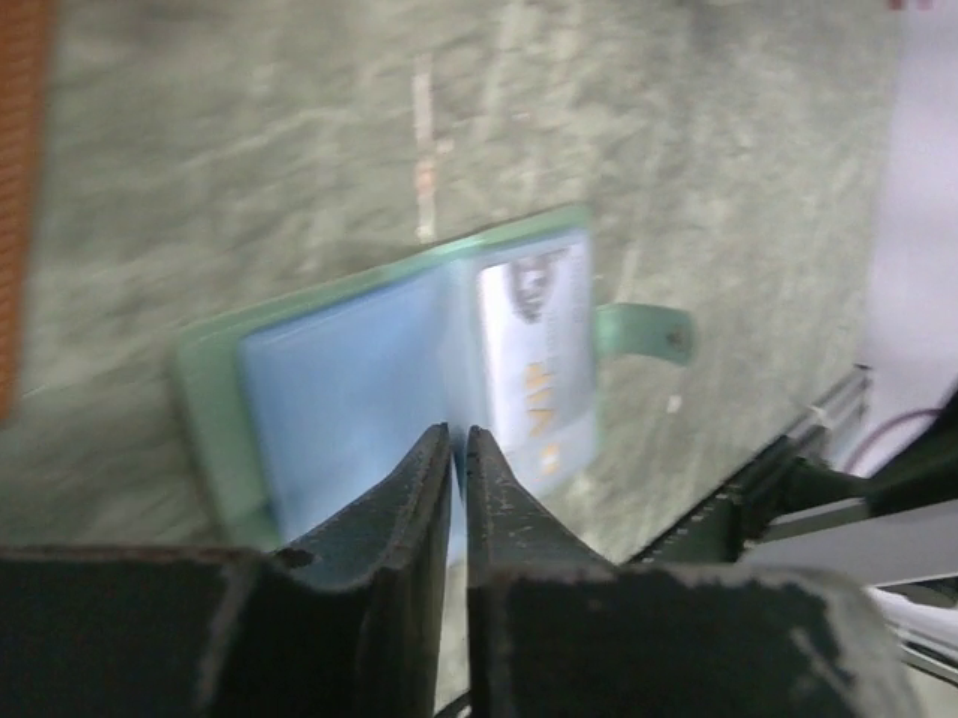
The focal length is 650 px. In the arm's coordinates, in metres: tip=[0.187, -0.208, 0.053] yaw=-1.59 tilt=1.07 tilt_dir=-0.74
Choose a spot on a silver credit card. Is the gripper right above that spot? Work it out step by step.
Silver credit card: pixel (533, 287)
Spot straight below the gripper: (354, 411)
Gap right in the image: about 0.070 m
Gap up in the image: about 0.031 m
Image right, in the arm's axes = (cos(yaw), sin(yaw)) = (cos(-1.59), sin(-1.59)) = (-0.019, -1.000)
Image up, in the arm's axes = (-sin(yaw), cos(yaw)) = (1.000, -0.019)
Move = gap right * image right + gap up * image up = 0.070 * (-0.019, -1.000) + 0.031 * (1.000, -0.019) = (0.030, -0.071) m
Goal = tip + move = (0.187, -0.208) + (0.030, -0.071) = (0.217, -0.279) m
Length of the move = sqrt(0.030^2 + (-0.071)^2) = 0.077 m
Lined up (within 0.02 m)? 0.077 >= 0.02, so no
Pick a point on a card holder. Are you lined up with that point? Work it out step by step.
Card holder: pixel (458, 337)
Spot straight below the gripper: (354, 411)
Gap right in the image: about 0.041 m
Gap up in the image: about 0.016 m
Image right, in the arm's axes = (cos(yaw), sin(yaw)) = (cos(-1.59), sin(-1.59)) = (-0.019, -1.000)
Image up, in the arm's axes = (-sin(yaw), cos(yaw)) = (1.000, -0.019)
Move = gap right * image right + gap up * image up = 0.041 * (-0.019, -1.000) + 0.016 * (1.000, -0.019) = (0.015, -0.041) m
Goal = tip + move = (0.187, -0.208) + (0.015, -0.041) = (0.202, -0.249) m
Length of the move = sqrt(0.015^2 + (-0.041)^2) = 0.044 m
Lined up (within 0.02 m)? 0.044 >= 0.02, so no
